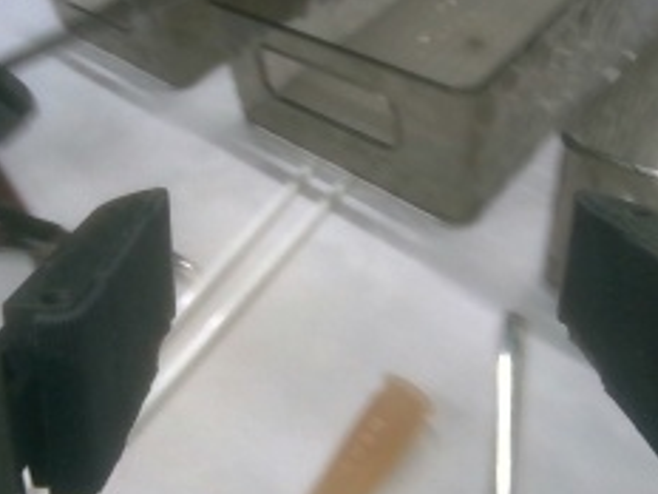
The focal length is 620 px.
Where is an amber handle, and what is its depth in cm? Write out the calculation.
Pixel: (389, 424)
Opposite edges: (341, 446), (384, 478)
Apparent size = √((384 − 341)² + (478 − 446)²) = 54 px
True size ≈ 1.7 cm
Distance = focal length × true size / apparent size = 620 × 1.7 / 54 = 19.5 cm
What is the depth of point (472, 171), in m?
0.254
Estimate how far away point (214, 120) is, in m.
0.360
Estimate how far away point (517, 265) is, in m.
0.259
